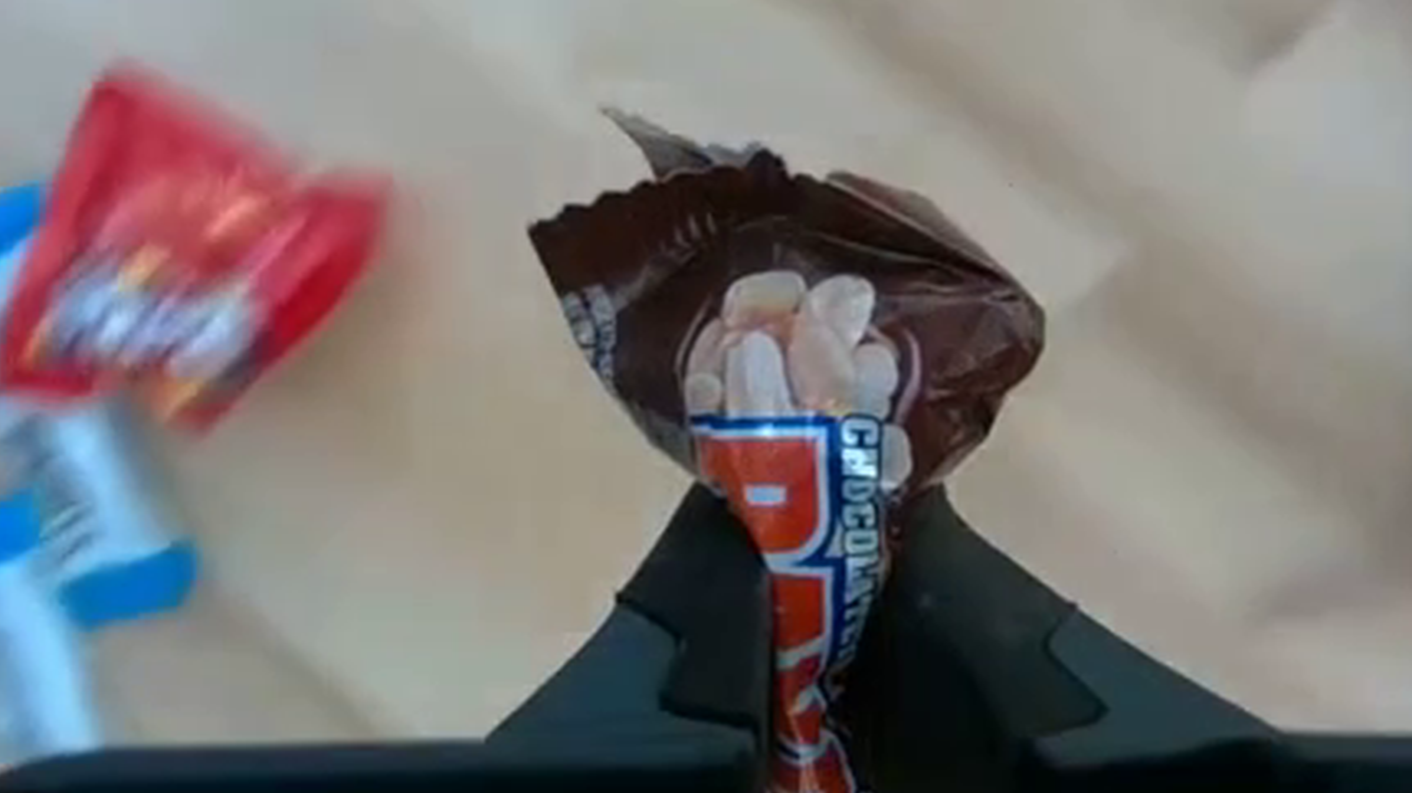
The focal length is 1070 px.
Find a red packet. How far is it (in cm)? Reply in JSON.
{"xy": [198, 257], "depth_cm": 21.0}
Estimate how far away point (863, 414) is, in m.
0.092
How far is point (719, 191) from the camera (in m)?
0.101
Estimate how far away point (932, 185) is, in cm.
21.7
